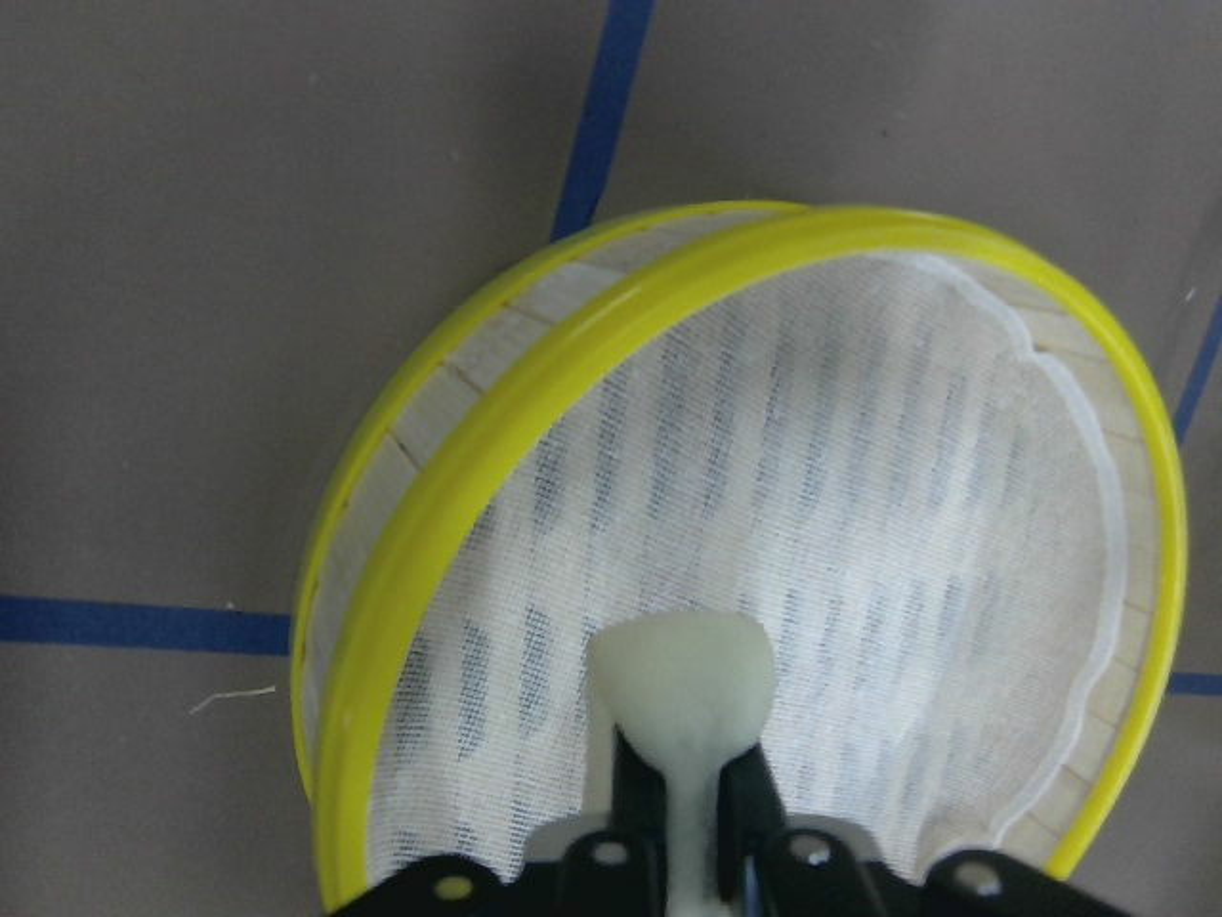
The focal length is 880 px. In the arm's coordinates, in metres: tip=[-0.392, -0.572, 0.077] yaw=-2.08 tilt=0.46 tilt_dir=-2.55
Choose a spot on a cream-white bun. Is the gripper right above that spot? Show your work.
Cream-white bun: pixel (682, 692)
Spot straight below the gripper: (574, 643)
Error right in the image ~ -0.007 m, ignoring height (the point only appears right of the landing spot because of the viewpoint)
Error up in the image ~ 0.027 m, ignoring height (the point only appears below the landing spot because of the viewpoint)
Image right, in the arm's axes = (cos(yaw), sin(yaw)) = (cos(-2.08), sin(-2.08)) = (-0.487, -0.873)
Image up, in the arm's axes = (-sin(yaw), cos(yaw)) = (0.873, -0.487)
Move = error right * image right + error up * image up = -0.007 * (-0.487, -0.873) + 0.027 * (0.873, -0.487) = (0.027, -0.007) m
New position = tip + move = (-0.392, -0.572) + (0.027, -0.007) = (-0.365, -0.579) m
Distance to move = sqrt(0.027**2 + (-0.007)**2) = 0.028 m
Lined up (within 0.02 m)? 0.028 >= 0.02, so no
